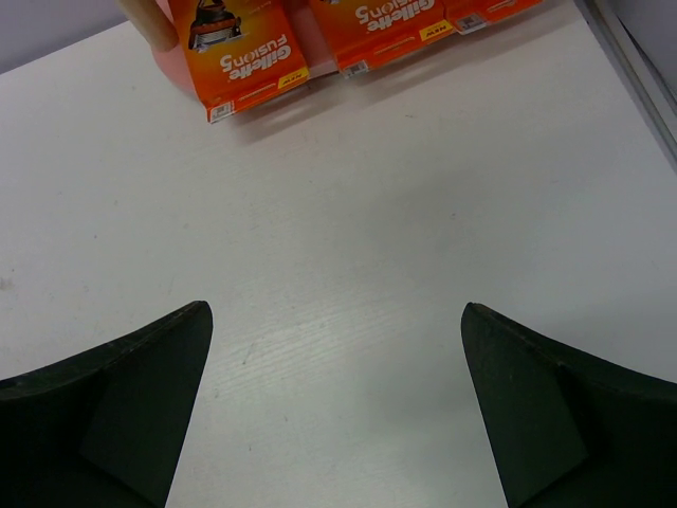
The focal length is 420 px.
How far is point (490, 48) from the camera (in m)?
0.39
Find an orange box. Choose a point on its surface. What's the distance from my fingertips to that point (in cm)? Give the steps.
Where the fingertips would meet: pixel (328, 305), depth ≈ 14.9 cm
Orange box: pixel (240, 47), depth ≈ 37.5 cm
Ahead = object depth - fingertip depth = 37.5 - 14.9 = 22.6 cm
Right of the fingertips ≈ -8.4 cm
Down from the fingertips ≈ -20.5 cm
Distance = √(ahead² + right² + down²) = √(22.6² + (-8.4)² + (-20.5)²) = 31.6 cm
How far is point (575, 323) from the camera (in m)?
0.32
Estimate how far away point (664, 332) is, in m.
0.31
